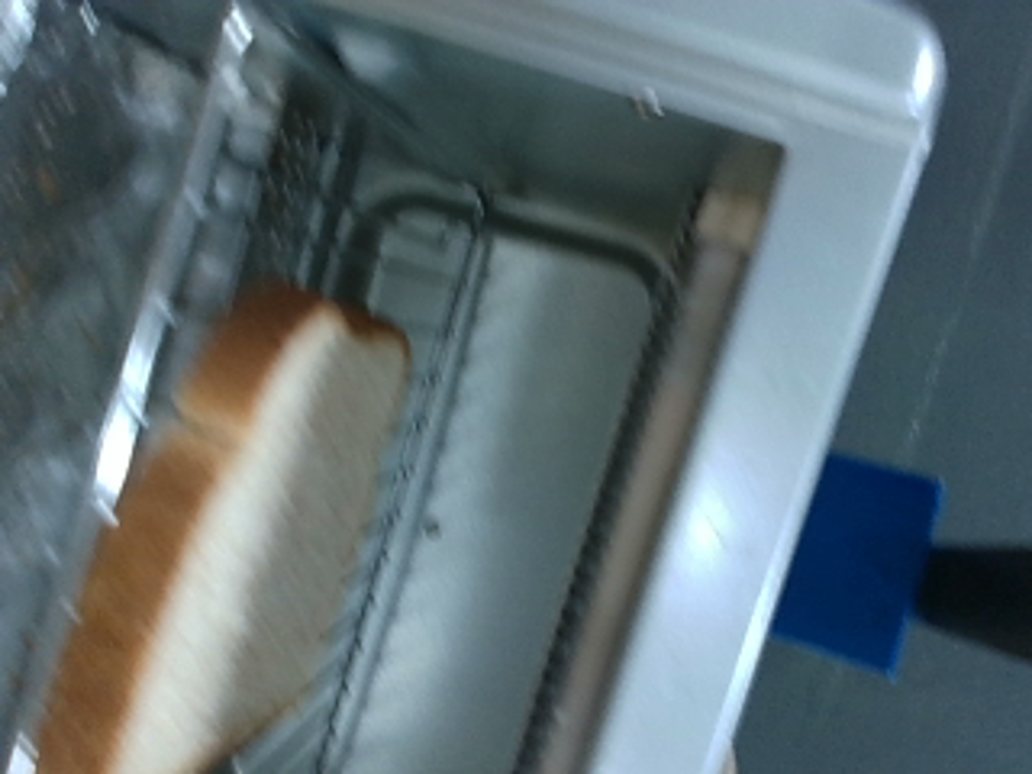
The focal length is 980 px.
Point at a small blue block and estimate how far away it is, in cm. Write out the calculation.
Position in the image: (846, 604)
Edge pixels: (832, 656), (885, 470)
Span in pixels = √((885 − 832)² + (656 − 470)²) = 193 px
Physical span ≈ 4.8 cm
Depth = focal length × physical span ÷ span in pixels = 980 × 4.8 ÷ 193 = 24.4 cm
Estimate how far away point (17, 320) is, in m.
0.23
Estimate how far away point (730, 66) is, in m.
0.16
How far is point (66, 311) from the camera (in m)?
0.24
